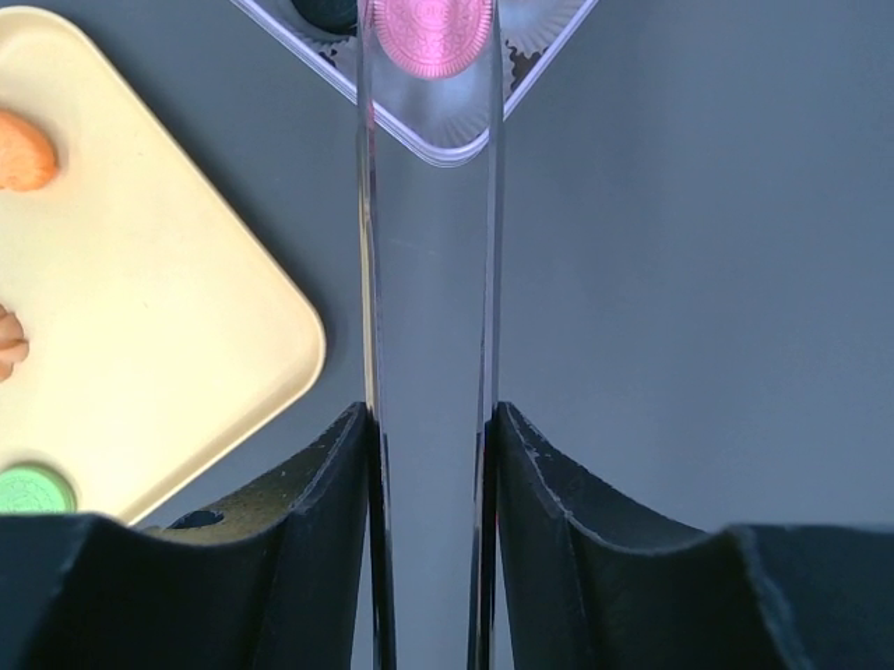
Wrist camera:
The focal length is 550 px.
If the image were mistakenly rotated a full 360 degrees, which side of centre would the tray at <175, 341> land on, left or right?
a: right b: left
b
Trimming one side off the image so that the part of the tray at <175, 341> is cut out, which side goes, the left or right?
a: right b: left
b
